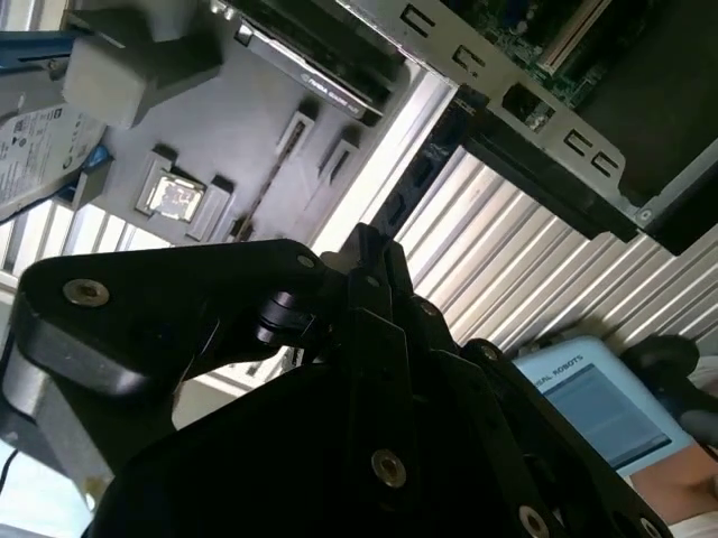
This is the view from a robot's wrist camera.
<question>What distance separates the point at (313,209) from the camera (centimetres)? Reply in plain English.</question>
<answer>Maybe 35.5 centimetres.</answer>
<question>At what distance from the camera does the point at (572,343) appear (centimetres)? Reply in plain English.</question>
<answer>Its depth is about 40.3 centimetres.</answer>
<question>For this image, is the camera closer to the point at (647,64) or not, when compared with the point at (650,173)? Return a boolean.</question>
<answer>False</answer>
<question>What is the direct line distance between the point at (531,387) and the point at (647,64) (centimetres)? Reply in plain English.</question>
<answer>It's about 26.5 centimetres.</answer>
<question>Depth estimate for the point at (339,196), please. [centimetres] Reply in plain English.</question>
<answer>Maybe 35.6 centimetres.</answer>
<question>What is the distance between the point at (339,196) and the point at (506,489), measured point to point (centimetres)? Reply in plain English.</question>
<answer>That's roughly 30.6 centimetres.</answer>
